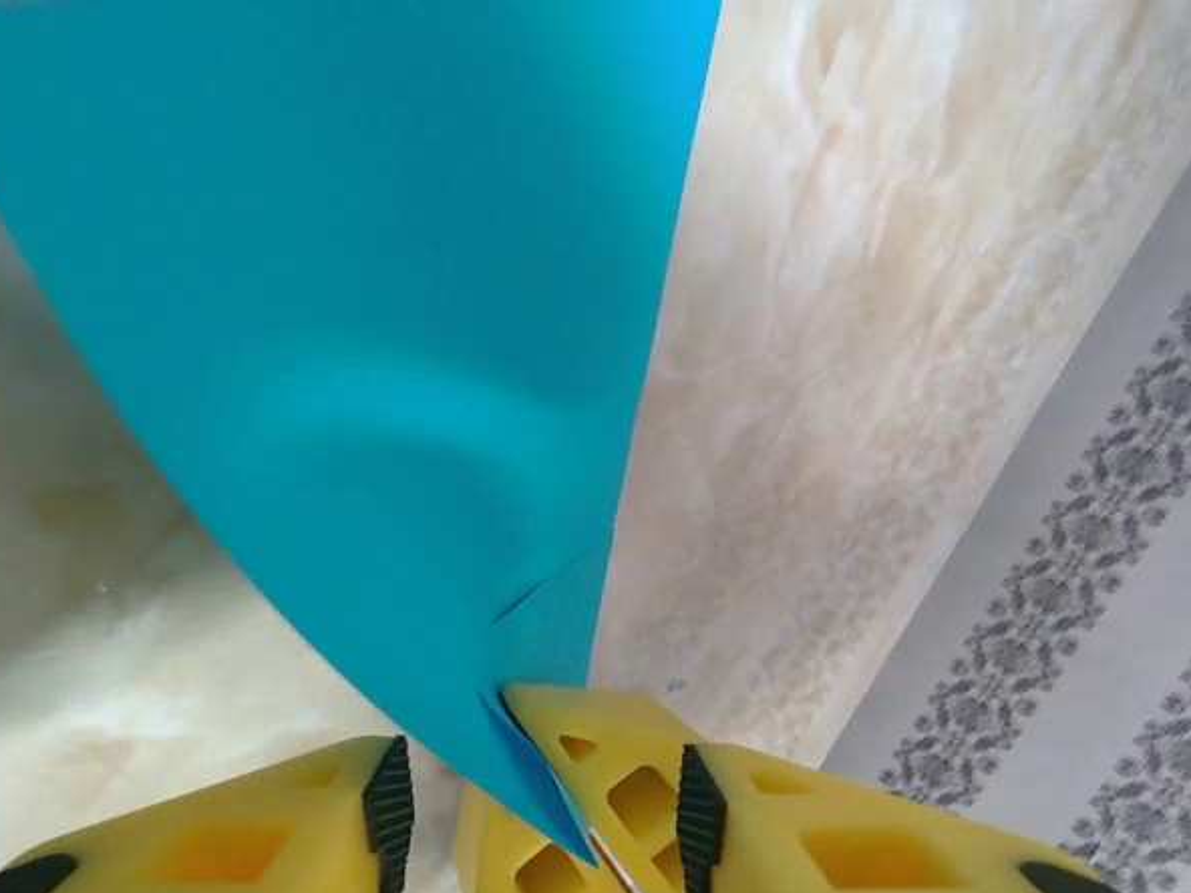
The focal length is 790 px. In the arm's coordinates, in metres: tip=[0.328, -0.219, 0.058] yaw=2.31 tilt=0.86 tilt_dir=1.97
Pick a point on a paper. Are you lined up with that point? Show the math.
Paper: at (345, 242)
Where the gripper would land if lowered vertically: (337, 596)
Offset right in the image ≈ 0.011 m
Offset up in the image ≈ 0.049 m
Image right, in the arm's axes = (cos(yaw), sin(yaw)) = (cos(2.31), sin(2.31)) = (-0.674, 0.739)
Image up, in the arm's axes = (-sin(yaw), cos(yaw)) = (-0.739, -0.674)
Move = offset right × image right + offset up × image up = 0.011 × (-0.674, 0.739) + 0.049 × (-0.739, -0.674) = (-0.044, -0.025) m
Target = tip + move = (0.328, -0.219) + (-0.044, -0.025) = (0.284, -0.244) m
Length of the move = √((-0.044)² + (-0.025)²) = 0.051 m
Lined up (within 0.02 m)? 0.051 ≥ 0.02, so no
